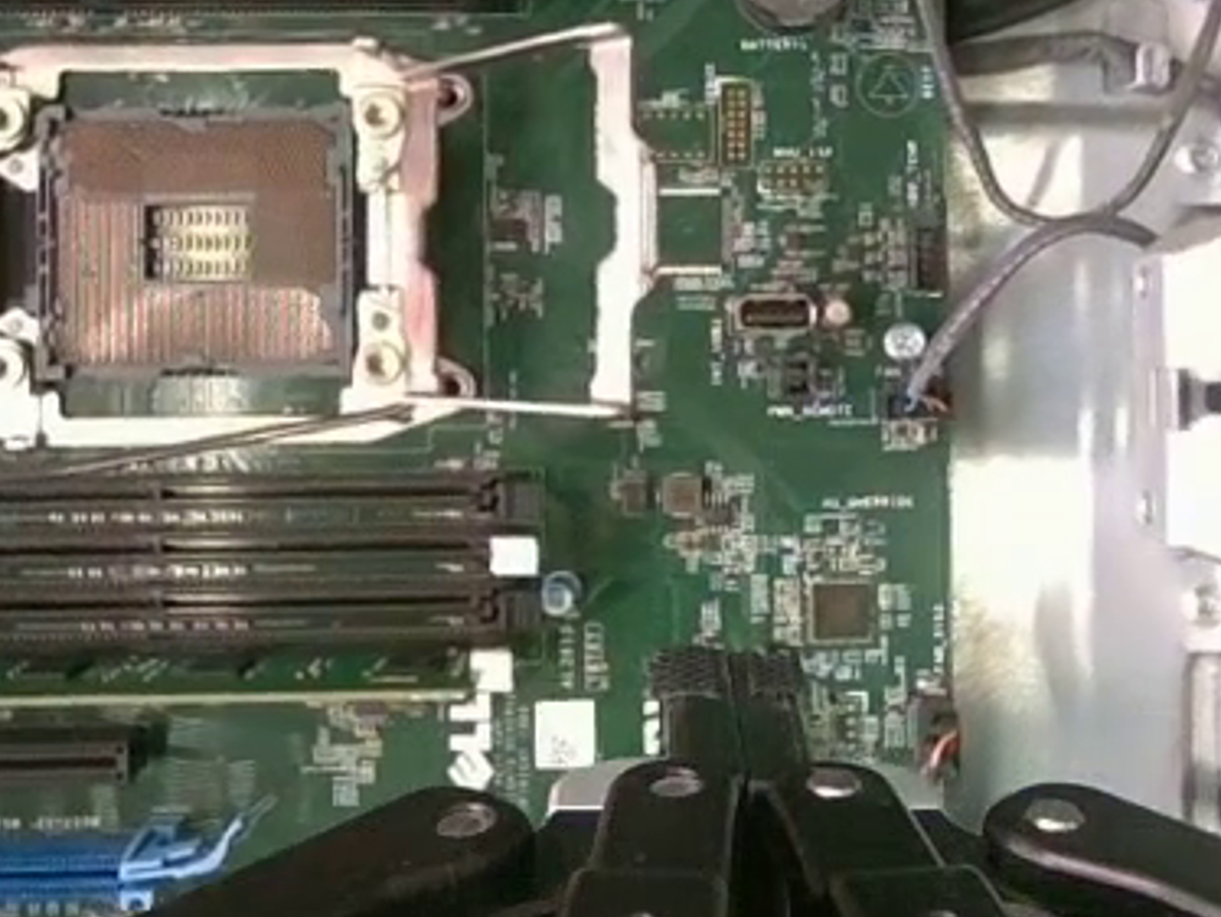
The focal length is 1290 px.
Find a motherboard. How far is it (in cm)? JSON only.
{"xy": [331, 298], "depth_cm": 24.2}
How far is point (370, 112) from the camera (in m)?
0.241
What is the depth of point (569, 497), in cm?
24.7
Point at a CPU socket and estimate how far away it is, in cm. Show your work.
Pixel: (158, 233)
Edge pixels: (279, 48), (290, 384)
Size in the image = √((290 - 279)² + (384 - 48)²) = 336 px
Real size ≈ 6.4 cm
Distance from the camera = focal length × real size / size in the image = 1290 × 6.4 / 336 = 24.6 cm
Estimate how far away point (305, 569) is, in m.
0.242
